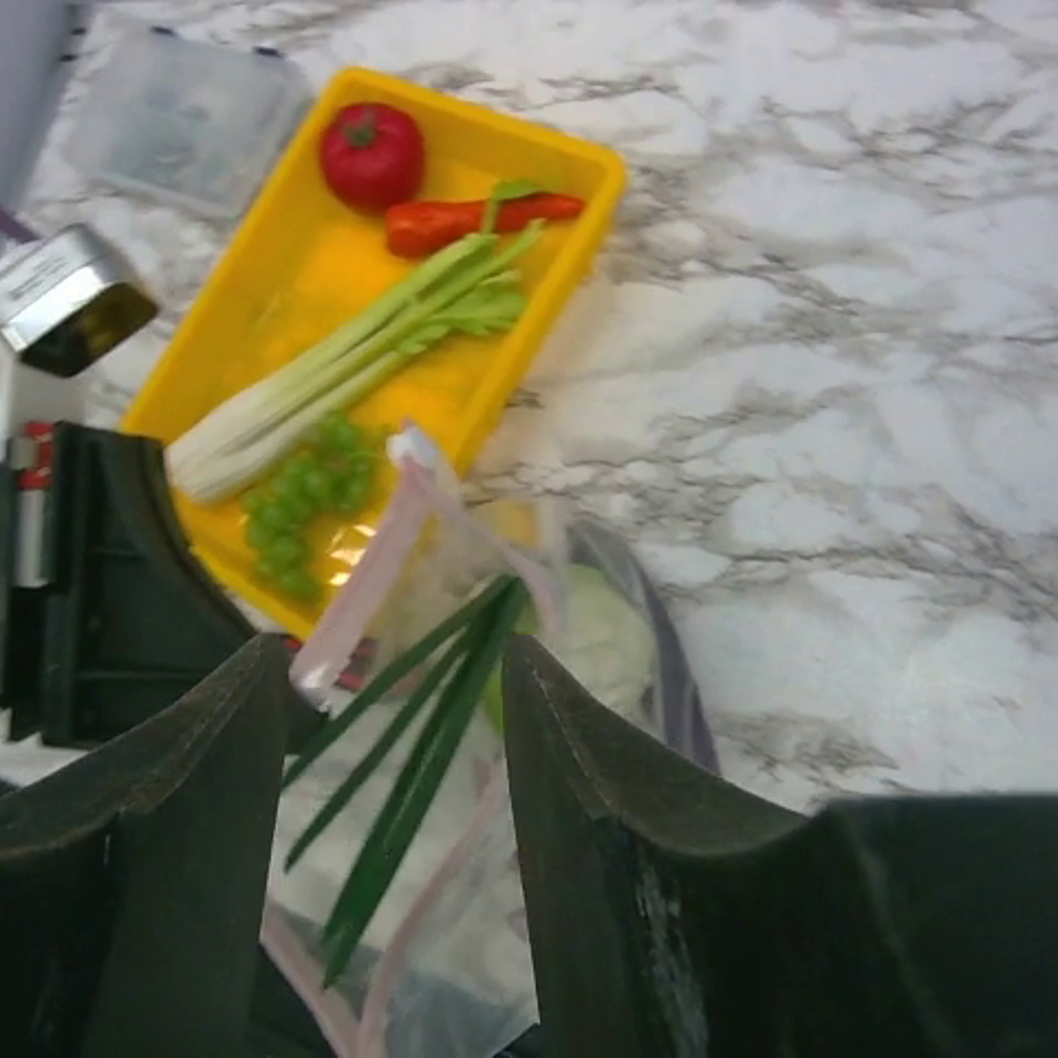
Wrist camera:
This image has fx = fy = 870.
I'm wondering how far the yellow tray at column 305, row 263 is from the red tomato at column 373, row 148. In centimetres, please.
~11.0 cm
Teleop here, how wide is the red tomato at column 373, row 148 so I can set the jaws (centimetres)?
~7.4 cm
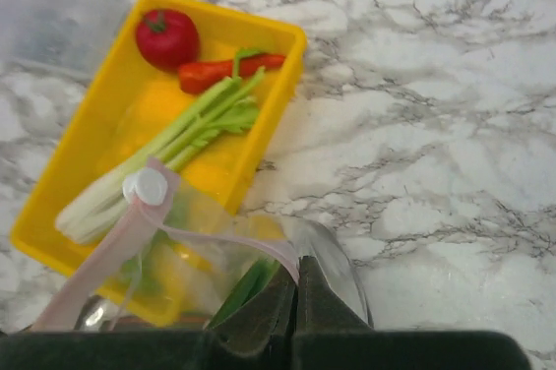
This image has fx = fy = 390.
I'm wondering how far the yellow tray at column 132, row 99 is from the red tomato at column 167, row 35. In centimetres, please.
~11.0 cm
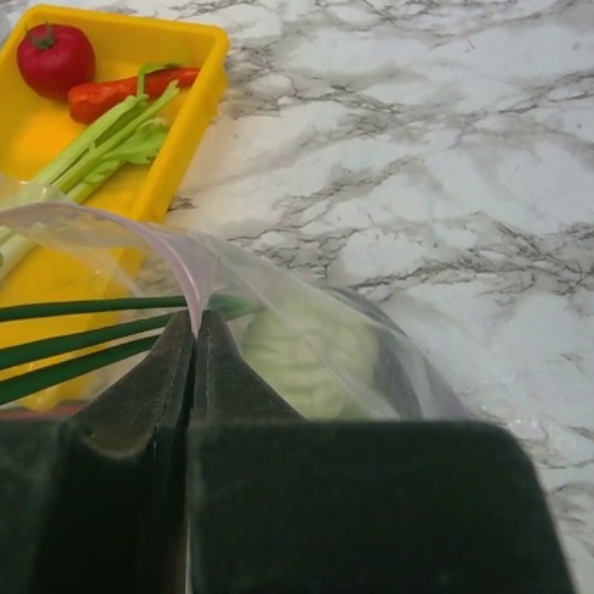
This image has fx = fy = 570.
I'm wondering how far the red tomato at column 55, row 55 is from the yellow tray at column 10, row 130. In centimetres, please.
~10.1 cm
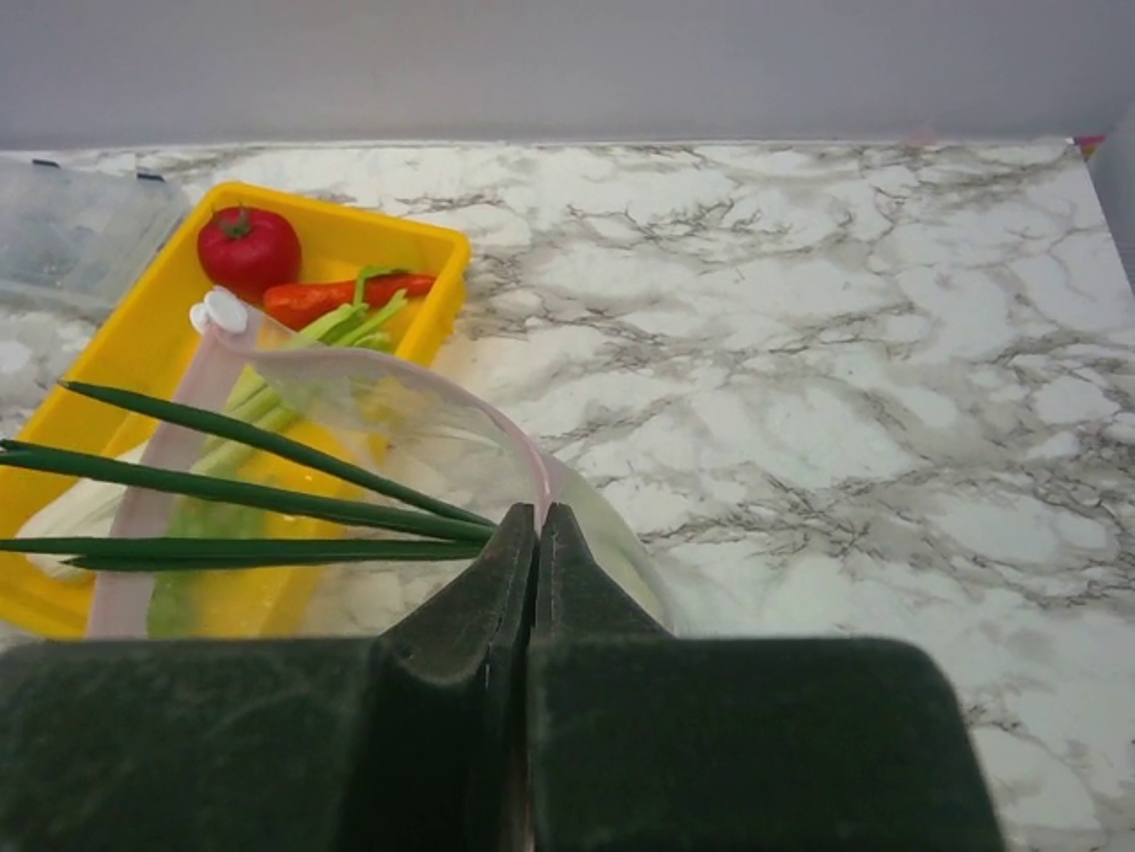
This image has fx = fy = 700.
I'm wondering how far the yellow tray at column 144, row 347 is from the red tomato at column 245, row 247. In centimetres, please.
~11.4 cm
